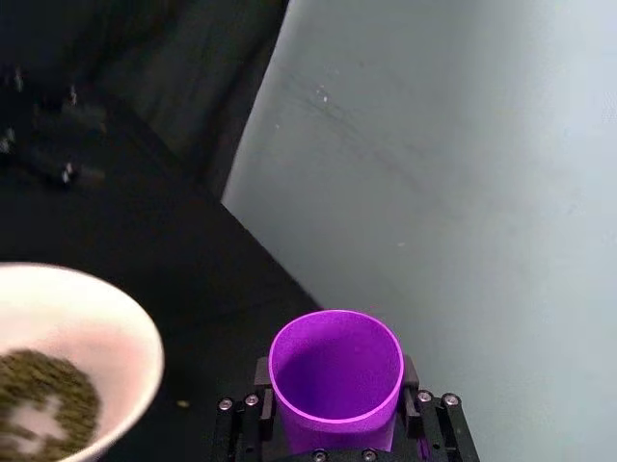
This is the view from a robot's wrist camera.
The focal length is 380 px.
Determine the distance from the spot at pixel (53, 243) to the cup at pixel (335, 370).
~13 inches

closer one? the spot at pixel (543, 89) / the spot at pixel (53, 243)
The spot at pixel (53, 243) is nearer the lens.

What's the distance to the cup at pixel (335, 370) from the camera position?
7 inches or so.

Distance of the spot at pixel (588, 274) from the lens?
22 inches.

